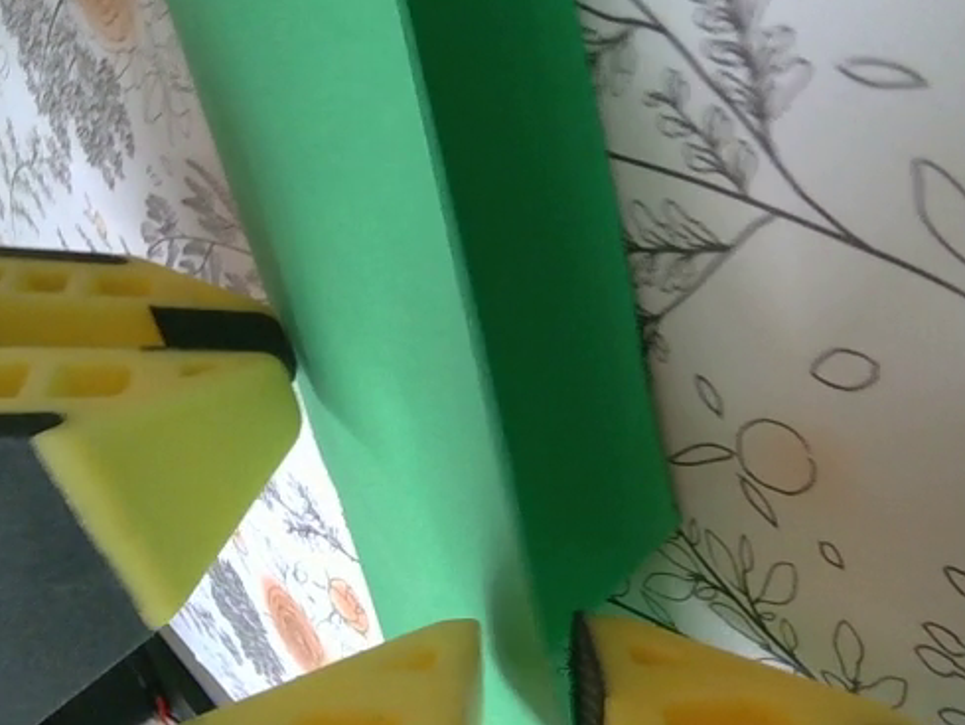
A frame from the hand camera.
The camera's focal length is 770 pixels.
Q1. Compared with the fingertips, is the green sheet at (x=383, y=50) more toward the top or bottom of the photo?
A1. top

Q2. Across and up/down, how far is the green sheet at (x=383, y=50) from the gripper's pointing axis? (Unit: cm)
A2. left: 1.5 centimeters; up: 6.7 centimeters

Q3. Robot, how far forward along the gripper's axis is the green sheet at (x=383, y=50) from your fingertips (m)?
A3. 0.012 meters

